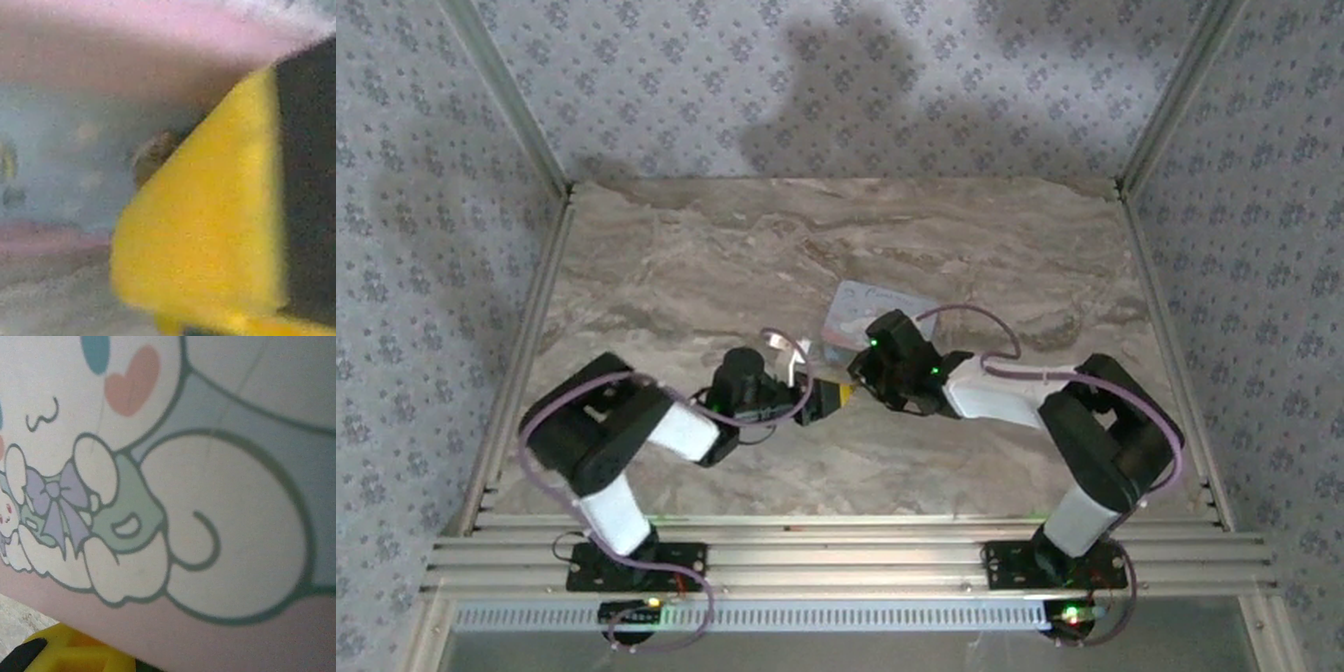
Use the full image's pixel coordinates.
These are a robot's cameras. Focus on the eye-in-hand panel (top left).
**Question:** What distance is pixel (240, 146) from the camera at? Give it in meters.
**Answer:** 0.096 meters

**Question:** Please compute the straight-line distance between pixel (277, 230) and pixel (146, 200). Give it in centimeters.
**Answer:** 2.9 centimeters

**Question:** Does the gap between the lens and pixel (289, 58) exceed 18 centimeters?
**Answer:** No

